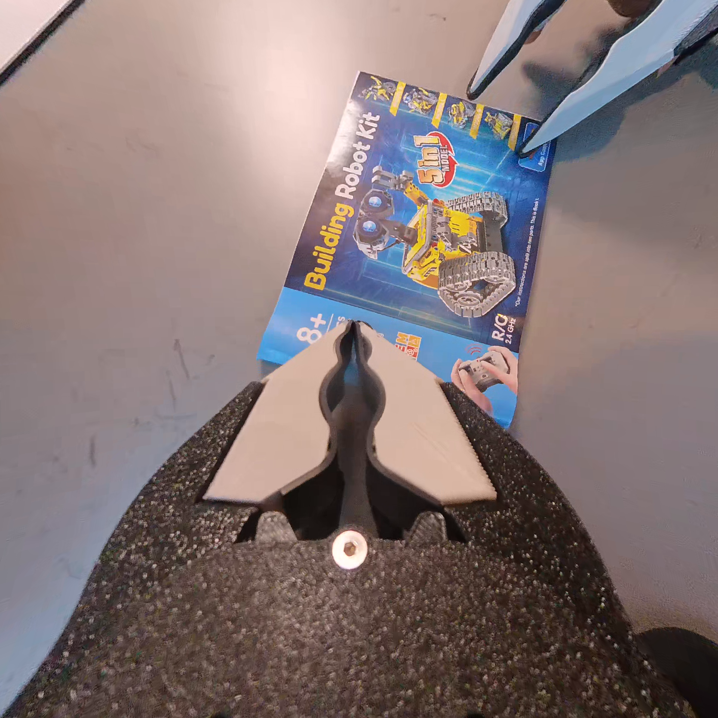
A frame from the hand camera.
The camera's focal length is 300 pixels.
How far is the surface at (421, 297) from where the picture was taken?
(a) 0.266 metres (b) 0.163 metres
b
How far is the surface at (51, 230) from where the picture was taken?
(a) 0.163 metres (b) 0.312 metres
a
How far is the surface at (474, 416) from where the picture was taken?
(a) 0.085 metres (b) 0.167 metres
a
